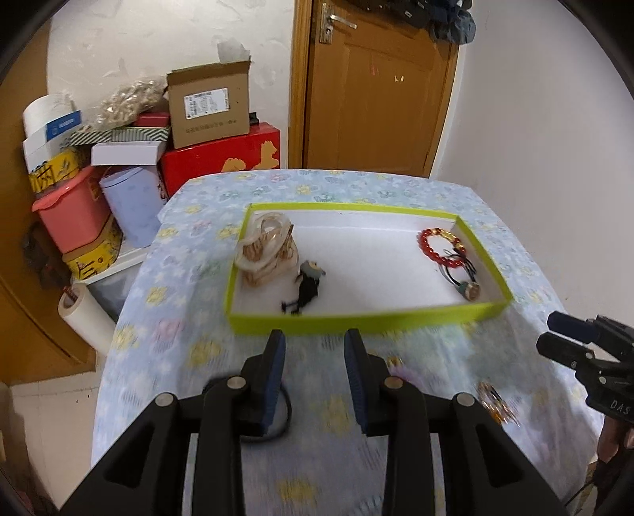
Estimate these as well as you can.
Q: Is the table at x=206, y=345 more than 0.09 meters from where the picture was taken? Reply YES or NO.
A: YES
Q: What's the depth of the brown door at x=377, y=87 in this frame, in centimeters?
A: 80.0 centimeters or so.
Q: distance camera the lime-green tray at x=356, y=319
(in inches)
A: Around 7.0 inches.
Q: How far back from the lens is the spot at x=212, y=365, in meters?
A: 0.170 meters, roughly.
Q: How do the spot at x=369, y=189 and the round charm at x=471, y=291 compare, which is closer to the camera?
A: The closer one is the round charm at x=471, y=291.
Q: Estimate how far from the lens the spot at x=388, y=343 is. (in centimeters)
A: Depth: 19.2 centimeters.
